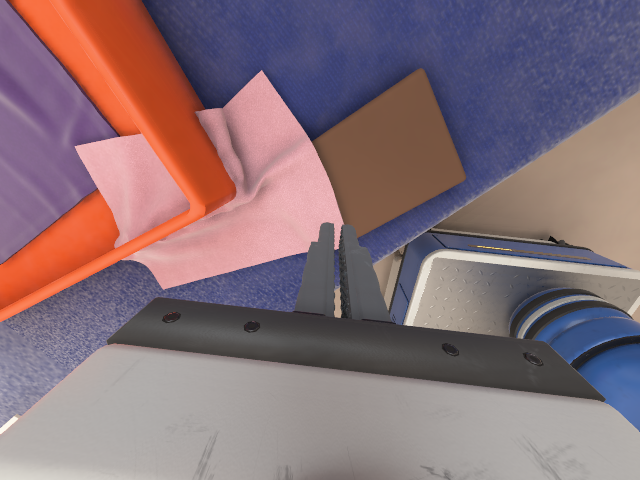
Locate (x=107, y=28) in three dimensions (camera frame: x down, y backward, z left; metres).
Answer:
(-0.182, -0.205, 0.183)

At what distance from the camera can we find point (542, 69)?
0.948 ft

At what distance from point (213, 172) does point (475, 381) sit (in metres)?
0.288

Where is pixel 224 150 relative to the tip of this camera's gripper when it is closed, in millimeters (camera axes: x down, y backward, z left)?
(-109, -90, 134)

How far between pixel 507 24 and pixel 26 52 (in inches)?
22.89

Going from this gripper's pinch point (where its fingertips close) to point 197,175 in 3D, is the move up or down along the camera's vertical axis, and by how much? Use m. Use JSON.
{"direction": "up", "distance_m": 0.062}

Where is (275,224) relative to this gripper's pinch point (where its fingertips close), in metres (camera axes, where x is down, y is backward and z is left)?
(-0.021, -0.169, 0.085)

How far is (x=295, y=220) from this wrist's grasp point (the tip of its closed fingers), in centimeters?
15.2

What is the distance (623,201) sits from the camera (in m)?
0.744

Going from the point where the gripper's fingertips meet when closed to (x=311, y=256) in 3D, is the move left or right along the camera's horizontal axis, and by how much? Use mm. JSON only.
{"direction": "left", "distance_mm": 19}

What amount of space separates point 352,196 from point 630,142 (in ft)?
3.075

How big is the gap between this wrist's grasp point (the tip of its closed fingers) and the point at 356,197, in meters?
0.140

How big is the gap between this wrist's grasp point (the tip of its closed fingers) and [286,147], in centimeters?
18.0

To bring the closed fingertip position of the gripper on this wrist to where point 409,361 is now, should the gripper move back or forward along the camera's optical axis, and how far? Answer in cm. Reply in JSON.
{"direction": "back", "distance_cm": 14.3}

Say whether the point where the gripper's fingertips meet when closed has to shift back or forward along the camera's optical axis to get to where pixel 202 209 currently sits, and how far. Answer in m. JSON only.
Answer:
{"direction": "forward", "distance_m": 0.026}

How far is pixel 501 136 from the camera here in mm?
319

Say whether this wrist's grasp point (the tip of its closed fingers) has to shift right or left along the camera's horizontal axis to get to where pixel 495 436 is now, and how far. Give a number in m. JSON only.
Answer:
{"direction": "right", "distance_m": 0.021}

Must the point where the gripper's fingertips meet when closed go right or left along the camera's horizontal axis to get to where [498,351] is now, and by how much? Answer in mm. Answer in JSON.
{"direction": "right", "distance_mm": 39}

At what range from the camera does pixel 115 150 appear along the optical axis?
0.330 metres

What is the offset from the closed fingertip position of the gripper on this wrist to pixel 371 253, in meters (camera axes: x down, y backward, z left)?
(0.025, -0.186, -0.071)
